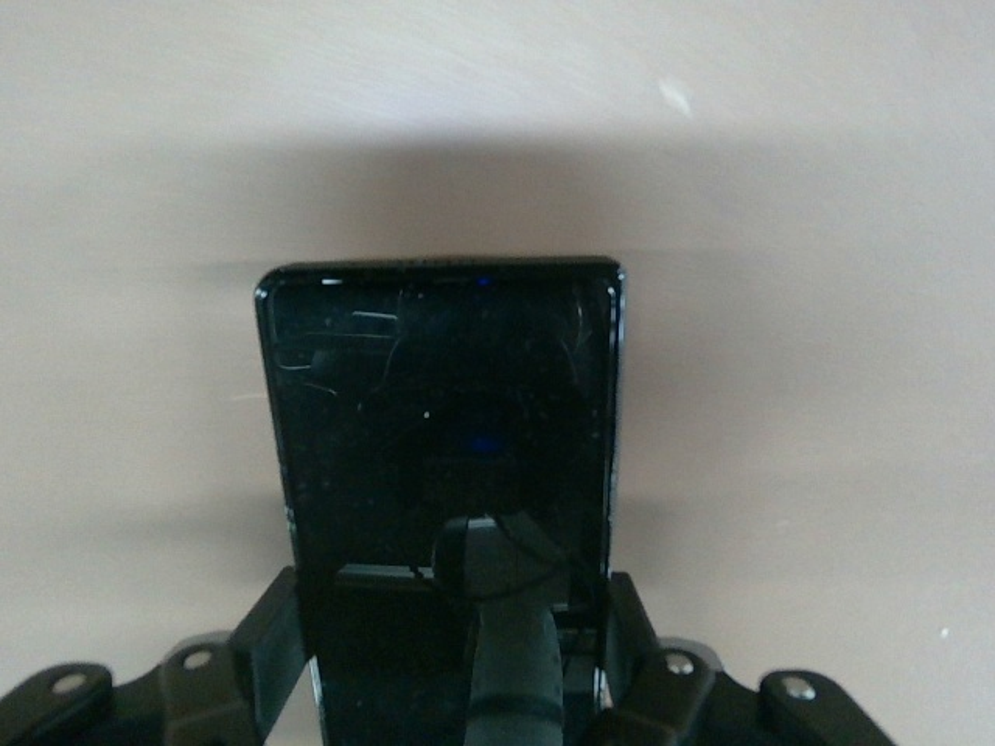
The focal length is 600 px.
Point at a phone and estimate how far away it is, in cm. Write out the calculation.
Location: (443, 389)
Endpoints: (286, 503), (611, 500)
Span in the image = sqrt((611 - 286)^2 + (503 - 500)^2) = 325 px
True span: about 6.8 cm
Depth = focal length * true span / span in the image = 600 * 6.8 / 325 = 12.6 cm
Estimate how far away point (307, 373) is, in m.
0.116
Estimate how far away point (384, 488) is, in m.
0.123
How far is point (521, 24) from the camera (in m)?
0.127
